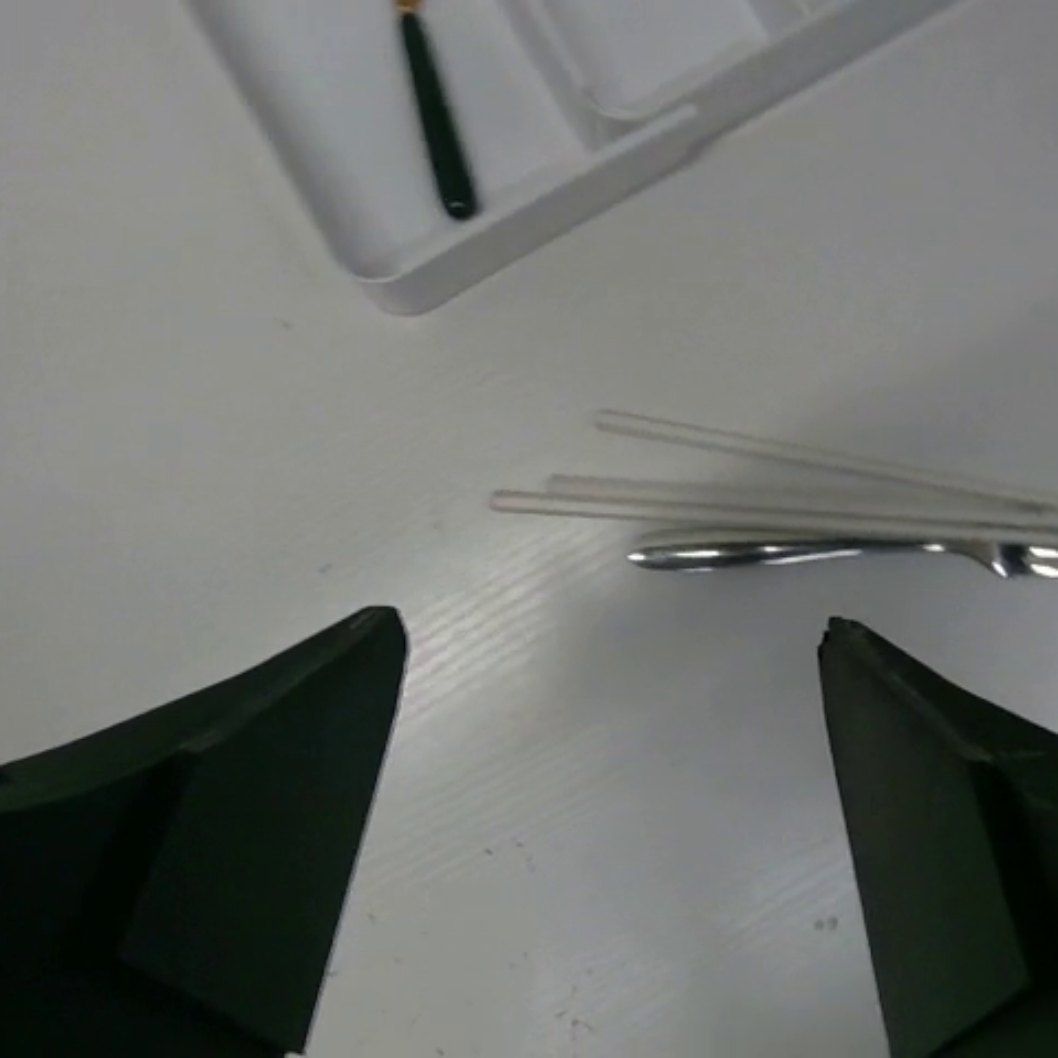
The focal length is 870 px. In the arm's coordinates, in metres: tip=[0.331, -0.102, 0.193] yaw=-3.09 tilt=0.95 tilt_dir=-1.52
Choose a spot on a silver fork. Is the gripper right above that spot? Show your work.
Silver fork: at (668, 549)
Where the gripper would land: (631, 612)
Offset right in the image ≈ 0.014 m
Offset up in the image ≈ 0.023 m
Image right, in the arm's axes = (cos(yaw), sin(yaw)) = (cos(-3.09), sin(-3.09)) = (-0.999, -0.052)
Image up, in the arm's axes = (-sin(yaw), cos(yaw)) = (0.052, -0.999)
Move = offset right × image right + offset up × image up = 0.014 × (-0.999, -0.052) + 0.023 × (0.052, -0.999) = (-0.013, -0.024) m
New position = tip + move = (0.331, -0.102) + (-0.013, -0.024) = (0.318, -0.126) m
Distance to move = √((-0.013)² + (-0.024)²) = 0.027 m
Lined up (within 0.02 m)? 0.027 ≥ 0.02, so no
